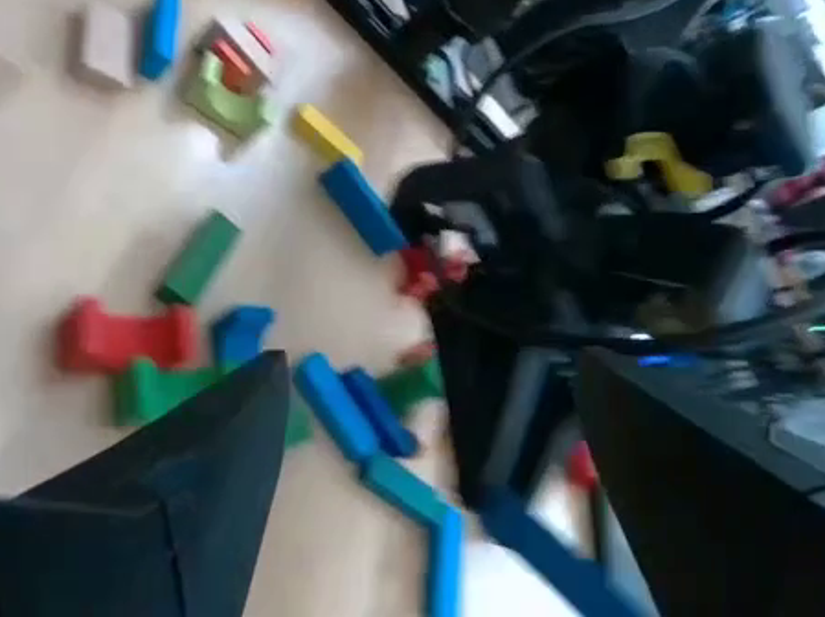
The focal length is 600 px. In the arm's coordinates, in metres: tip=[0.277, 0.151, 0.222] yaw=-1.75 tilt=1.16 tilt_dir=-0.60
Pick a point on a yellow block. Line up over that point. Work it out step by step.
Yellow block: at (318, 129)
Going straight down, the gripper lands at: (12, 571)
Error right in the image ≈ 0.123 m
Error up in the image ≈ 0.367 m
Image right, in the arm's axes = (cos(yaw), sin(yaw)) = (cos(-1.75), sin(-1.75)) = (-0.178, -0.984)
Image up, in the arm's axes = (-sin(yaw), cos(yaw)) = (0.984, -0.178)
Move = error right · image right + error up · image up = 0.123 · (-0.178, -0.984) + 0.367 · (0.984, -0.178) = (0.339, -0.186) m
Goal = tip + move = (0.277, 0.151) + (0.339, -0.186) = (0.616, -0.035) m
Length of the move = √(0.339² + (-0.186)²) = 0.387 m
Lined up to begin with (within 0.02 m)? 0.387 ≥ 0.02, so no
